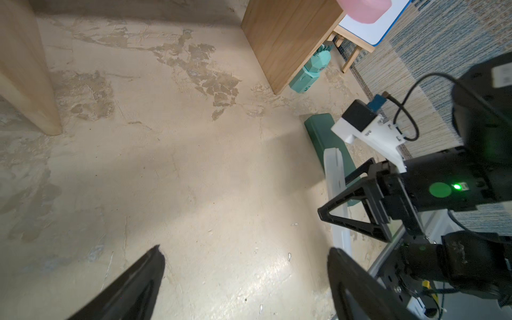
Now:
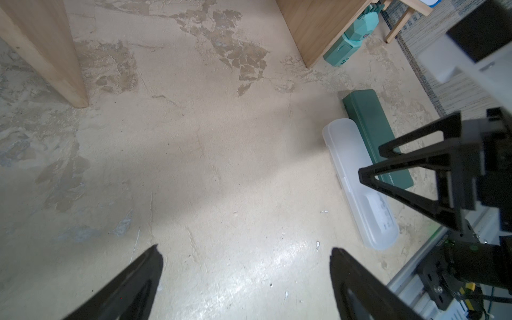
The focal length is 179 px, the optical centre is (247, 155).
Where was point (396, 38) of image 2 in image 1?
[351, 68]
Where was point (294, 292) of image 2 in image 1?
[268, 304]
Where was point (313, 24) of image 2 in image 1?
[278, 59]
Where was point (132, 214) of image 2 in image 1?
[104, 239]
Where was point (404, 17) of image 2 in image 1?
[355, 52]
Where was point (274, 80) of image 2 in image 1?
[245, 106]
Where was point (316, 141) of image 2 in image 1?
[284, 159]
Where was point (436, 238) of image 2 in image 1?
[394, 242]
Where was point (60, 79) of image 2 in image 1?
[35, 110]
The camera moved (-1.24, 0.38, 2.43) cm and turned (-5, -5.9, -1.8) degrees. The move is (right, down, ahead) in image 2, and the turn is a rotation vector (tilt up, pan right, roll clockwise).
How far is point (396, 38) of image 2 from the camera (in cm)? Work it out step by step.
Same point in image 1: (351, 68)
Lens distortion: small, but non-square pixels can throw off triangulation
Depth ≈ 53.4 cm
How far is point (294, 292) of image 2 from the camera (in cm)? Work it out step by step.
Same point in image 1: (268, 304)
Lens distortion: small, but non-square pixels can throw off triangulation
Depth ≈ 24.4 cm
